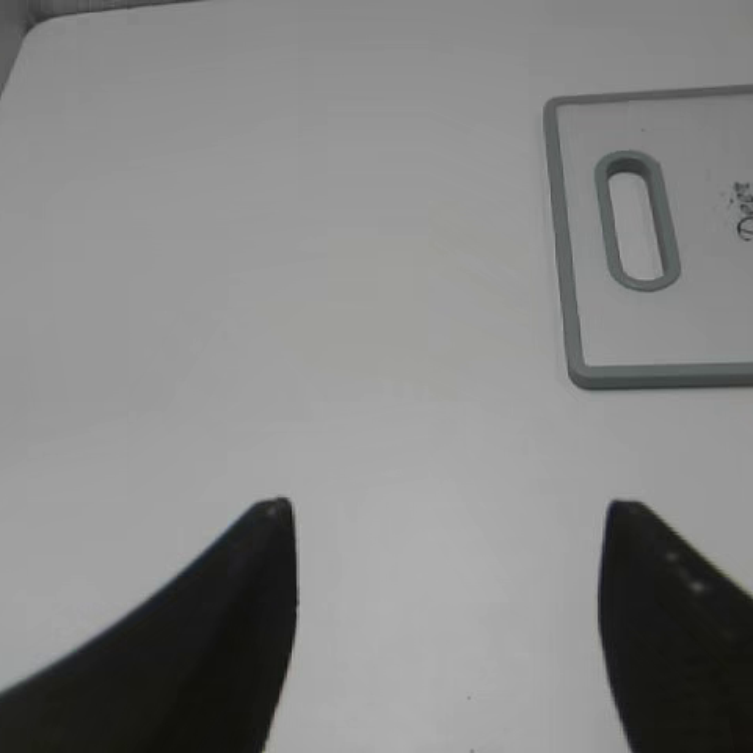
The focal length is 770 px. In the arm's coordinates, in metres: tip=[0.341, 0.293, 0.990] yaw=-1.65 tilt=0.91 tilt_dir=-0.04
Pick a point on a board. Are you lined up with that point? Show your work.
Board: at (711, 297)
Going straight down, the gripper lands at: (461, 727)
Offset right in the image ≈ 0.138 m
Offset up in the image ≈ 0.212 m
Image right, in the arm's axes = (cos(yaw), sin(yaw)) = (cos(-1.65), sin(-1.65)) = (-0.079, -0.997)
Image up, in the arm's axes = (-sin(yaw), cos(yaw)) = (0.997, -0.079)
Move = offset right × image right + offset up × image up = 0.138 × (-0.079, -0.997) + 0.212 × (0.997, -0.079) = (0.200, -0.154) m
Goal = tip + move = (0.341, 0.293) + (0.200, -0.154) = (0.541, 0.139) m
Distance to move = √(0.200² + (-0.154)²) = 0.252 m
Lined up (within 0.02 m)? 0.252 ≥ 0.02, so no
